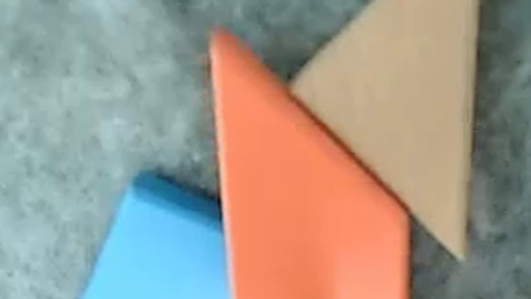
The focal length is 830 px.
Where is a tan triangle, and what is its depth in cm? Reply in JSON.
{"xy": [411, 94], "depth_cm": 10.7}
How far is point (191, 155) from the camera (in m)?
0.118
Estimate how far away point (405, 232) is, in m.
0.115
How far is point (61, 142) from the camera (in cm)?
11.6
